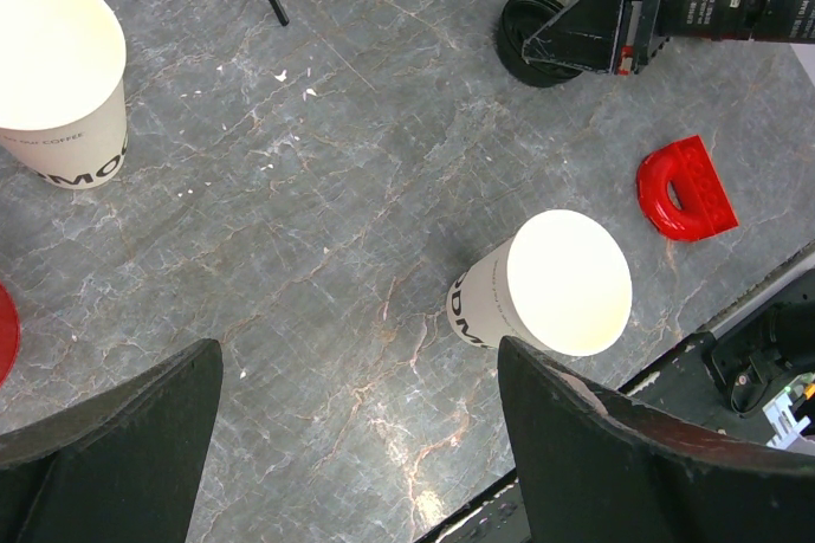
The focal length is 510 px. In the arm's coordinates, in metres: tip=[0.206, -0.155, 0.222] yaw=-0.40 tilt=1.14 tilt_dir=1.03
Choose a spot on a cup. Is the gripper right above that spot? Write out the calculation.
Cup: at (15, 59)
Where the gripper would land: (272, 385)
Gap right in the image ≈ -0.137 m
Gap up in the image ≈ 0.143 m
Image right, in the arm's axes = (cos(yaw), sin(yaw)) = (cos(-0.40), sin(-0.40)) = (0.921, -0.389)
Image up, in the arm's axes = (-sin(yaw), cos(yaw)) = (0.389, 0.921)
Move = gap right × image right + gap up × image up = -0.137 × (0.921, -0.389) + 0.143 × (0.389, 0.921) = (-0.071, 0.185) m
Target = tip + move = (0.206, -0.155) + (-0.071, 0.185) = (0.135, 0.030) m
Distance to move = √((-0.071)² + 0.185²) = 0.198 m
Lined up (within 0.02 m)? 0.198 ≥ 0.02, so no
